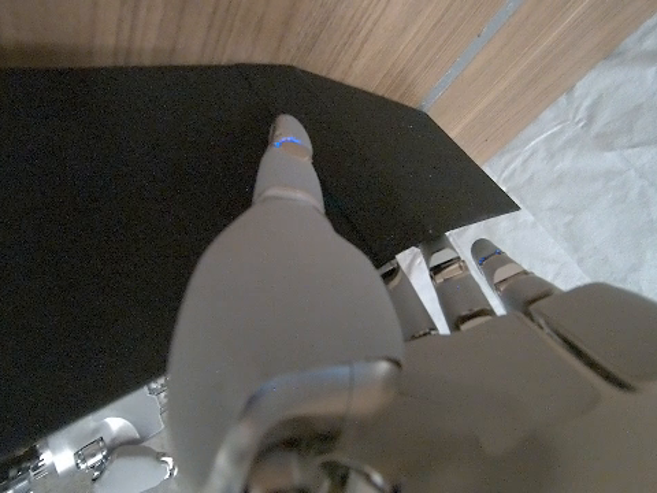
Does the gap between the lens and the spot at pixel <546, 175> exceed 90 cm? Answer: Nope.
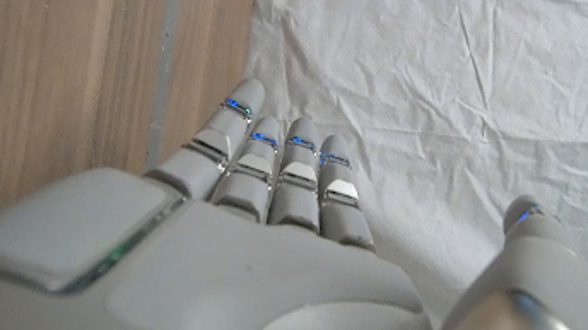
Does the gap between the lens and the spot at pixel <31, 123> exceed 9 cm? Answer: Yep.
